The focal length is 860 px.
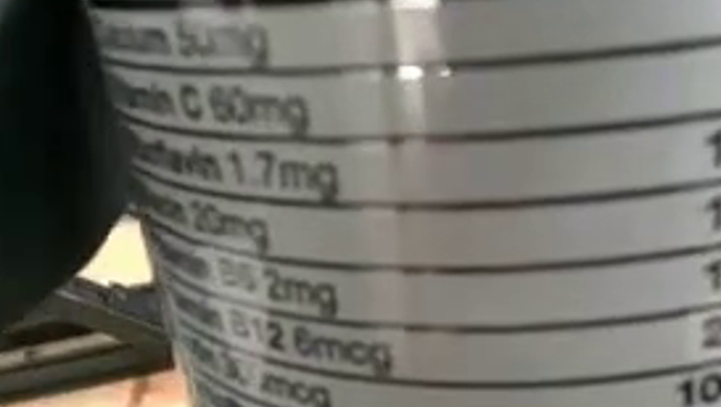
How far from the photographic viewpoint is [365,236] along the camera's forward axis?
0.046 meters

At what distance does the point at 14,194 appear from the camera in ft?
0.177

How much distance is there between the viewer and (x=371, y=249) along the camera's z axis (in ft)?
0.151

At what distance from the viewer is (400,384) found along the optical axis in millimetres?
48

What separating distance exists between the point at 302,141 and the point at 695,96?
0.78 inches

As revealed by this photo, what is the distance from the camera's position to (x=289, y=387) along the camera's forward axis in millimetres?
52

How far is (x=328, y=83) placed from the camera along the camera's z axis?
0.144 ft

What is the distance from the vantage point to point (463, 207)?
4.4 centimetres

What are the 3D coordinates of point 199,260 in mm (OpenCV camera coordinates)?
(-10, 4, 54)

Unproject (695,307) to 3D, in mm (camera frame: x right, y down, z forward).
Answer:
(18, 6, 44)

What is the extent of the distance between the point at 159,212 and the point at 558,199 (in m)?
0.026

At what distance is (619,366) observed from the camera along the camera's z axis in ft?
0.146

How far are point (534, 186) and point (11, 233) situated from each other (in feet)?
0.104

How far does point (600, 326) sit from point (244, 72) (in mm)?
23

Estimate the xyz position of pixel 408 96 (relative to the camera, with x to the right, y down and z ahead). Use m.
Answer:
(0.002, -0.005, 0.043)

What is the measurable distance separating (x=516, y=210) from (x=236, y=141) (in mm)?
16

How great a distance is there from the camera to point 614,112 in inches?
1.61
